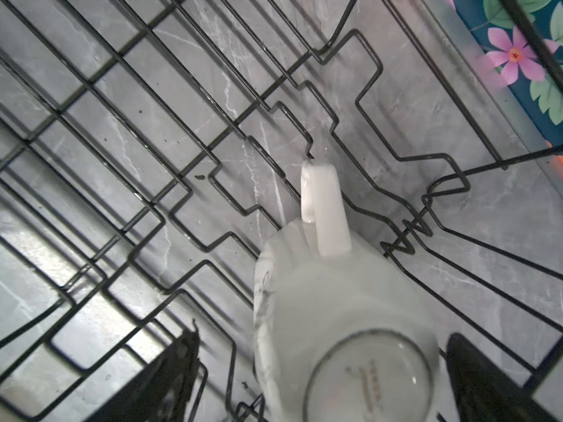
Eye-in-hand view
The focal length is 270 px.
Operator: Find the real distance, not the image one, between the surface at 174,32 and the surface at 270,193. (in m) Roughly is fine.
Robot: ~0.13 m
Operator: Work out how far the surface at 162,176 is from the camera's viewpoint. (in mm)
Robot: ~215 mm
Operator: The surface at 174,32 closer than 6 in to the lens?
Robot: No
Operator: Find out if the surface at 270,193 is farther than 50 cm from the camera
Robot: No
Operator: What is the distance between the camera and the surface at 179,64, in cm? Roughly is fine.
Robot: ~20 cm
